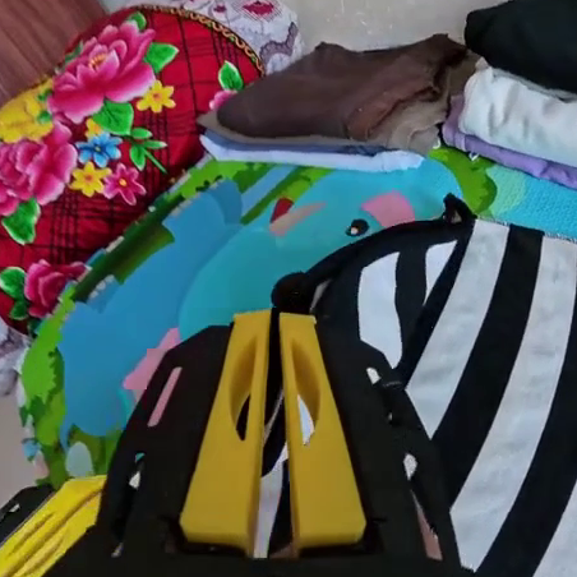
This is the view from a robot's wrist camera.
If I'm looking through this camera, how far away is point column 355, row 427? Depth: 3.0 inches.
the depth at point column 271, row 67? Estimated at 29.1 inches.
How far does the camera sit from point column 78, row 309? Looks like 21.4 inches.
